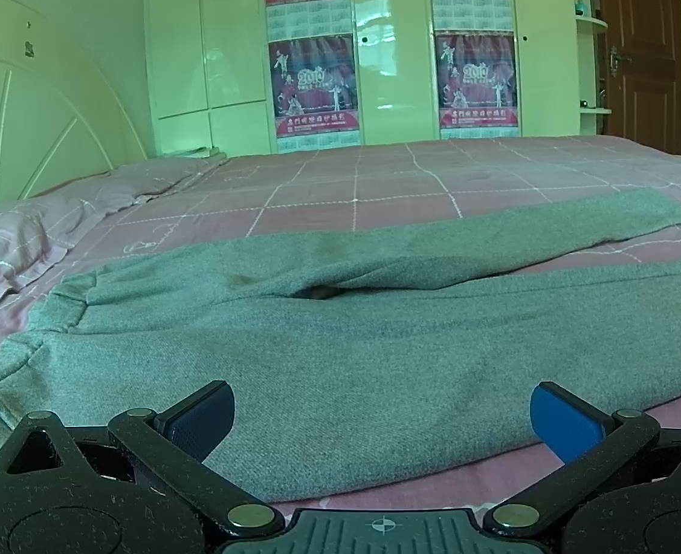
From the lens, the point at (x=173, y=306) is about 39.0 cm away.
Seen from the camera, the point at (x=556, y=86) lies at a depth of 193.4 cm.
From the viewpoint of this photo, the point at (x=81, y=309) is 39.4 cm away.
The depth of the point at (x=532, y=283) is 36.5 cm.
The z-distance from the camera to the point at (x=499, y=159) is 101.4 cm.
